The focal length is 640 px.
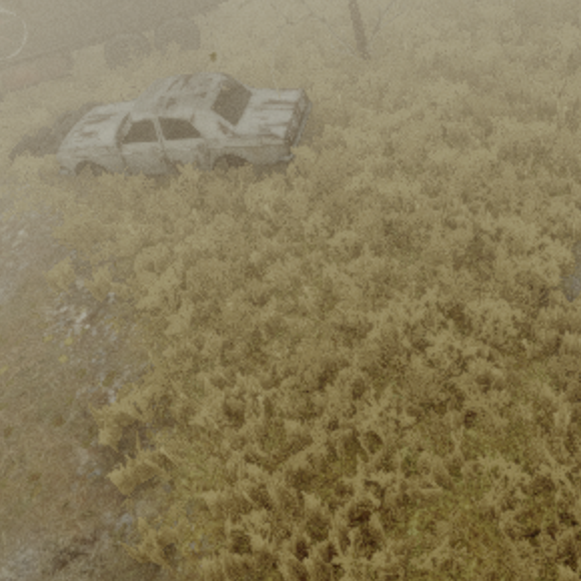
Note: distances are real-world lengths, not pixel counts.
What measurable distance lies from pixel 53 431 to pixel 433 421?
4.19 metres

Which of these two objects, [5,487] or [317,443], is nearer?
[317,443]

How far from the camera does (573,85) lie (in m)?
9.18

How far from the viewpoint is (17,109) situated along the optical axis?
13.7 m

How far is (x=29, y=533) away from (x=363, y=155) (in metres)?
6.46

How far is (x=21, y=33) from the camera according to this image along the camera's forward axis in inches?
516

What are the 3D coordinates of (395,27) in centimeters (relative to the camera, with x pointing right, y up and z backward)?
(215, 535, -1225)

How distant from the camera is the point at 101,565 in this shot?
648 centimetres

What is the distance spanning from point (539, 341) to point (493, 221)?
1459 mm

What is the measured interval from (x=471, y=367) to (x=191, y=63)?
959cm

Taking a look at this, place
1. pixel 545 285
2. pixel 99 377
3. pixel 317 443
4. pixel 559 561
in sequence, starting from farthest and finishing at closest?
pixel 99 377 → pixel 545 285 → pixel 317 443 → pixel 559 561

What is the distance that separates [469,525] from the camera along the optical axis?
18.6 feet

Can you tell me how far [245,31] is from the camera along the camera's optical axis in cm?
1406

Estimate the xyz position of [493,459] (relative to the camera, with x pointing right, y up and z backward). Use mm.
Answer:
(1832, -1446, -6299)

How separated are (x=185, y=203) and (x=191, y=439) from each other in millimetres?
3511

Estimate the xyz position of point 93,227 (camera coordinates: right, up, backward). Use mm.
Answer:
(-3048, 1018, -9850)

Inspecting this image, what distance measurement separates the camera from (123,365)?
8.09 meters

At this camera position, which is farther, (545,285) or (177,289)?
(177,289)

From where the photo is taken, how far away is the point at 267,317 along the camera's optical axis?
7.66m

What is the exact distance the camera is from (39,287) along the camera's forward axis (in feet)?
31.2

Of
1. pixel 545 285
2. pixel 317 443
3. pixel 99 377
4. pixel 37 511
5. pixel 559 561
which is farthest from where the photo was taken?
pixel 99 377

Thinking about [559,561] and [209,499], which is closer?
[559,561]

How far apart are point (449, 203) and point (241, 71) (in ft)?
18.9
